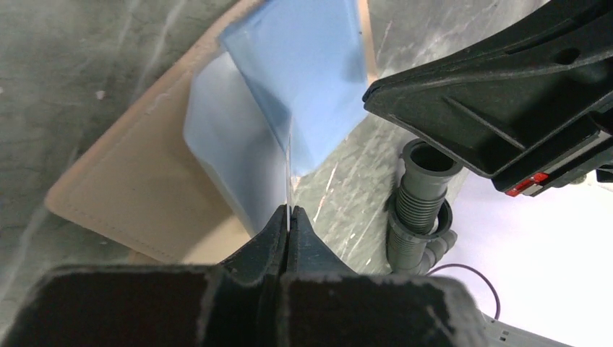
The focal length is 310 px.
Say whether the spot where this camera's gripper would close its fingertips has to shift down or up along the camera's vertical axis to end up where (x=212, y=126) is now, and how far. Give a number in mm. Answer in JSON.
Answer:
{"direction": "up", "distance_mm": 37}

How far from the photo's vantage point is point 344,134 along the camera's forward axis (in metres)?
0.193

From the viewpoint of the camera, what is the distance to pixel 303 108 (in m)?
0.158

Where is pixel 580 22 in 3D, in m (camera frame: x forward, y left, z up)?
(0.130, -0.115, 0.064)

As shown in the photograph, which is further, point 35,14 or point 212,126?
point 212,126

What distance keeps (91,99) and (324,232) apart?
0.661 feet

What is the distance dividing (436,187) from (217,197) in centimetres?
21.4

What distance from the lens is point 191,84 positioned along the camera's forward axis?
0.378 feet

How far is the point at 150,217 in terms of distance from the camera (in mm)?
127

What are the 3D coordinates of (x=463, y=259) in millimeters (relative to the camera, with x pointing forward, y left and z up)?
(780, -398, -210)

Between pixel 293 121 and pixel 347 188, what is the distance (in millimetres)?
115

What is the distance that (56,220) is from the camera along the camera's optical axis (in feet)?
0.338

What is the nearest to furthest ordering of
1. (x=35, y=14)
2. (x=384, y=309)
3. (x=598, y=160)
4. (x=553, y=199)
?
(x=384, y=309), (x=35, y=14), (x=598, y=160), (x=553, y=199)

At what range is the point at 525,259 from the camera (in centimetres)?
69.7

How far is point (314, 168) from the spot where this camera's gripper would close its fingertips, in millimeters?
44

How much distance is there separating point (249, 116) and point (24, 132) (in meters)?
0.078

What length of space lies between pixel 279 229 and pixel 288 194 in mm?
71

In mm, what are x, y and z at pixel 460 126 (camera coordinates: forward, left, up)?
(160, -80, 25)

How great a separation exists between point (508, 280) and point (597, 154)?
2.371 feet

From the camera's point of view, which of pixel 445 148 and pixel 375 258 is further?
pixel 375 258

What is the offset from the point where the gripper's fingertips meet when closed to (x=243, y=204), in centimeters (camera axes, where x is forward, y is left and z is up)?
(0.3, 2.4, 0.3)

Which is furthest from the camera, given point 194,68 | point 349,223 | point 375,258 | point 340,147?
point 375,258

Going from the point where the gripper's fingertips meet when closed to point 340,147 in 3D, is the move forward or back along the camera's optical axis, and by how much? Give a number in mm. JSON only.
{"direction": "forward", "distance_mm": 72}

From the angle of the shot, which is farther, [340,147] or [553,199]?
[553,199]

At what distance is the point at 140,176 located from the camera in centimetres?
11.7

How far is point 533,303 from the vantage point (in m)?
0.692

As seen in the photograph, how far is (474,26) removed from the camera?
12.29 inches
